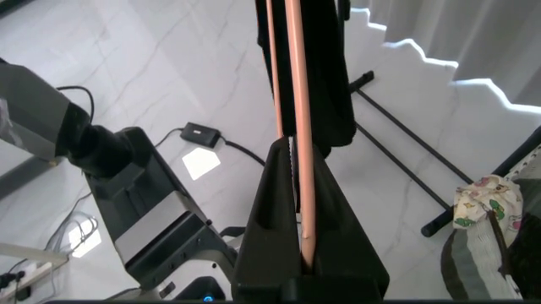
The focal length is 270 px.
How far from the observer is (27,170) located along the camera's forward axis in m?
1.701

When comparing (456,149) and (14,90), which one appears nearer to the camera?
(14,90)

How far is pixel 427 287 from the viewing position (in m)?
0.950

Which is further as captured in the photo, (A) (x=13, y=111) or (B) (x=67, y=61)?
(B) (x=67, y=61)

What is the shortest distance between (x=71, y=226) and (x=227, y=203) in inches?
33.61

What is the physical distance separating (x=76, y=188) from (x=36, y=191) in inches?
12.11

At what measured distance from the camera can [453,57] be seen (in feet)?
4.414

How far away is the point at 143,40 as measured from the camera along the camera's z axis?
6.711 ft

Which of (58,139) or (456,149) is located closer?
(58,139)

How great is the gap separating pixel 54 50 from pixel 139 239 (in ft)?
8.820

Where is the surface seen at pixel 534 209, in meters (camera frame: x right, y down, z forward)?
(0.823, 0.177, 0.832)

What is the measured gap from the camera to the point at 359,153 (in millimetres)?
1249

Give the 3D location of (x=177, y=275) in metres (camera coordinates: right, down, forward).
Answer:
(-0.147, 0.199, 0.439)

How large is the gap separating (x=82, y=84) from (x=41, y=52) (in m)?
0.808

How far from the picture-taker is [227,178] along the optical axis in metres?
1.343

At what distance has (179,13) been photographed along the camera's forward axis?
82.39 inches

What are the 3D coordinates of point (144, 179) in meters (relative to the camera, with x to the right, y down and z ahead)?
(-0.235, 0.051, 0.517)

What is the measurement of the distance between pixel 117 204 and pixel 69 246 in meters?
1.168

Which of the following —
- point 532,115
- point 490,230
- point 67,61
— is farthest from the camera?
point 67,61

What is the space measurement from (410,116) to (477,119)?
26.9 centimetres

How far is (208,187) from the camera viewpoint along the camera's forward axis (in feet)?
4.426

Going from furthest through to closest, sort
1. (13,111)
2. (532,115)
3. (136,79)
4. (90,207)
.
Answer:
1. (136,79)
2. (90,207)
3. (532,115)
4. (13,111)

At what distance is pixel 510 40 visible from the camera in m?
1.135
